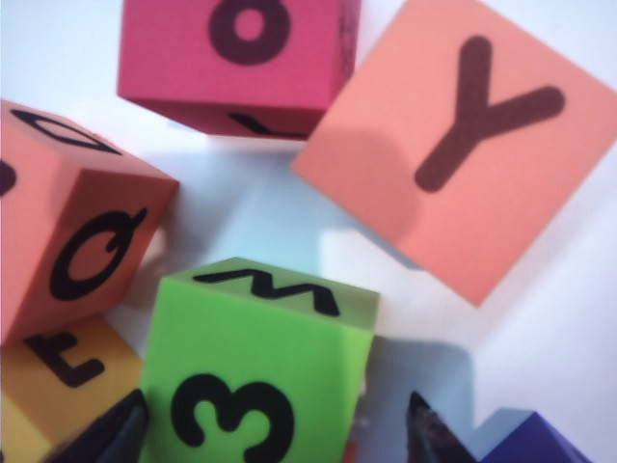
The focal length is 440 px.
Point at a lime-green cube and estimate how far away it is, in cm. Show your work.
Location: (257, 346)
Opposite edges: (147, 352), (359, 391)
Apparent size = sqrt((359 - 147)^2 + (391 - 352)^2) = 216 px
Real size ≈ 4.9 cm
Depth = focal length * real size / apparent size = 440 * 4.9 / 216 = 10.0 cm
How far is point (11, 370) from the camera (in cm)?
11.5
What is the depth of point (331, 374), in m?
0.095
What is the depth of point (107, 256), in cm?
13.3
